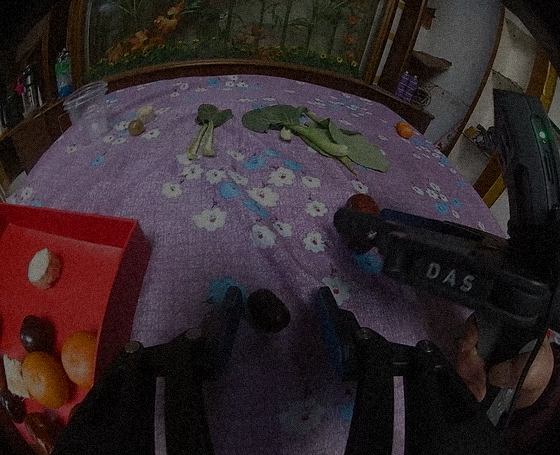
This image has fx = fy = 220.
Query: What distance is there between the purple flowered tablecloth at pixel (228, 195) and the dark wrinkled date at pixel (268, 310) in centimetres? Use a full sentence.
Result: Measured in 3D, the distance from the purple flowered tablecloth at pixel (228, 195) to the dark wrinkled date at pixel (268, 310) is 9.9 cm.
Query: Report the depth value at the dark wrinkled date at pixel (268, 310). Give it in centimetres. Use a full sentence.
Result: From the lens, the dark wrinkled date at pixel (268, 310) is about 11.0 cm away.
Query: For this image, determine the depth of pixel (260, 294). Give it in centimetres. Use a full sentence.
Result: Looking through the camera, pixel (260, 294) is about 11.6 cm away.
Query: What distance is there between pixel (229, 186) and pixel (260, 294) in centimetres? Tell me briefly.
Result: Straight-line distance, pixel (229, 186) to pixel (260, 294): 9.5 cm.
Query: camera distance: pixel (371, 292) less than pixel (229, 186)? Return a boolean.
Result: True
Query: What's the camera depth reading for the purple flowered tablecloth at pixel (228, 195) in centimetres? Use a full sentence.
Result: The camera is separated from the purple flowered tablecloth at pixel (228, 195) by 16.8 cm.
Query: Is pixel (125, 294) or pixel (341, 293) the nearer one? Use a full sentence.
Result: For pixel (125, 294) versus pixel (341, 293), closer to the camera is pixel (125, 294).
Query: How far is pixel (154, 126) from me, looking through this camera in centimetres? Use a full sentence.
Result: Pixel (154, 126) lies at roughly 23.7 cm from the camera.
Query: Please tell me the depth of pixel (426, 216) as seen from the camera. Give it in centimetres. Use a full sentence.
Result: Along the camera's viewing axis, pixel (426, 216) is 21.9 cm out.
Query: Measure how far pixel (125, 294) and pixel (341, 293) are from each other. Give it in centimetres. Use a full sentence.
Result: A straight line from pixel (125, 294) to pixel (341, 293) would be 13.6 cm long.
